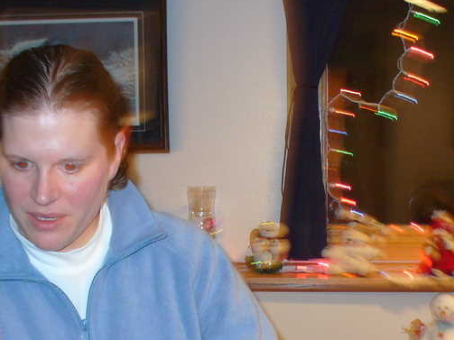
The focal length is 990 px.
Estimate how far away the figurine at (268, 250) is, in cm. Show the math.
Edge pixels: (268, 221), (268, 273)
Real size ≈ 17.5 cm
Size in the image = 273 - 221 = 52 px
Depth = focal length * real size / size in the image = 990 * 17.5 / 52 = 333.2 cm
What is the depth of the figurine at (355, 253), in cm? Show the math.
Edge pixels: (323, 251), (380, 251)
Real size ≈ 19.5 cm
Size in the image = 380 - 323 = 57 px
Depth = focal length * real size / size in the image = 990 * 19.5 / 57 = 338.7 cm
